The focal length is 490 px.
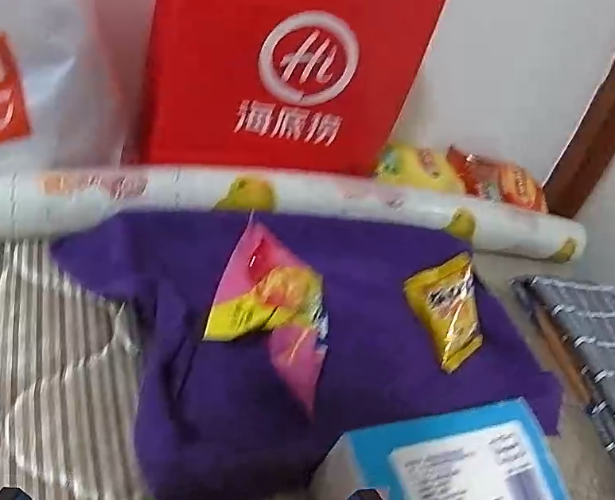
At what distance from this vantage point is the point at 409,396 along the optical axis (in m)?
0.344

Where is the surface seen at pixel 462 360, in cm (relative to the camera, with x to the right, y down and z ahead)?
(13.6, 8.6, 39.9)

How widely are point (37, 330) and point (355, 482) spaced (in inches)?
8.59

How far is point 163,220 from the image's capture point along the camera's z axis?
35.7 centimetres

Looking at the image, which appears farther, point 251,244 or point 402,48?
point 402,48

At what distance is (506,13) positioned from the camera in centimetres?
55.8

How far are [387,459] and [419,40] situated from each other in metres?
0.356

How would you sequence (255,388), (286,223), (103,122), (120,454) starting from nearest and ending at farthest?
(120,454) → (255,388) → (103,122) → (286,223)

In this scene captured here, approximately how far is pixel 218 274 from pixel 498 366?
254mm

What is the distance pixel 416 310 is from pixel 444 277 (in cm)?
3.8

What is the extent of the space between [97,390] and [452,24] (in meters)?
0.563

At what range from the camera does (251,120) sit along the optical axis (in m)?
0.417

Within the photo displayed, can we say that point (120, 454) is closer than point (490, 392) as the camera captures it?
Yes

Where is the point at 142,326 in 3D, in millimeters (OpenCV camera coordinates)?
(-98, 45, 278)

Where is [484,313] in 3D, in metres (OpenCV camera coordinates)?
(0.168, 0.050, 0.438)

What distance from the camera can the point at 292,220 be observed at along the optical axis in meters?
0.413

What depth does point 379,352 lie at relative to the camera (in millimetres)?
369

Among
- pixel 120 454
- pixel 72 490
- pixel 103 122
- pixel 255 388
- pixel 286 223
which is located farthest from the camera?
pixel 286 223

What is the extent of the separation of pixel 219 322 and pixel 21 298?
146 millimetres

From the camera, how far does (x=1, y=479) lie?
0.197m

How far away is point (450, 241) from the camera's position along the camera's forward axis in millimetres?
489

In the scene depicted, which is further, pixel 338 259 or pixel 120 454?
pixel 338 259

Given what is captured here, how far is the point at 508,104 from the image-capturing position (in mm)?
667
